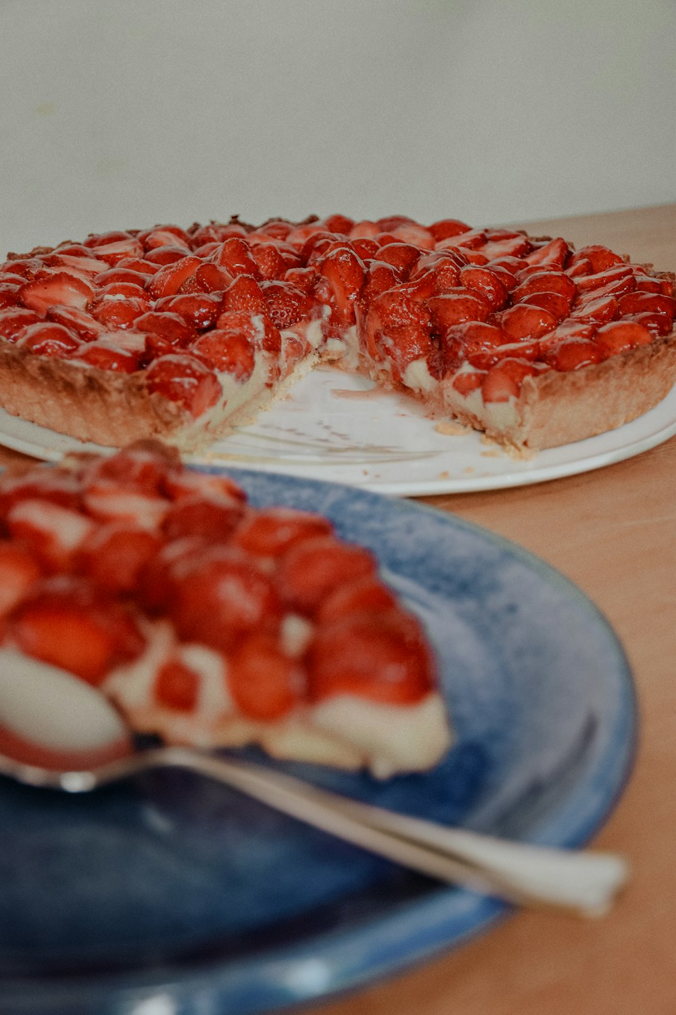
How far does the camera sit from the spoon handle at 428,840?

approximately 28.3 cm

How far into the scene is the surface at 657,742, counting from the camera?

approximately 37.7 cm

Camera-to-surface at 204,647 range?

approximately 33.8 cm

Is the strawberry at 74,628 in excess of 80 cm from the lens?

no

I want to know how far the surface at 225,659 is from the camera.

approximately 33.5 cm

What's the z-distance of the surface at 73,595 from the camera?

approximately 34.0 cm

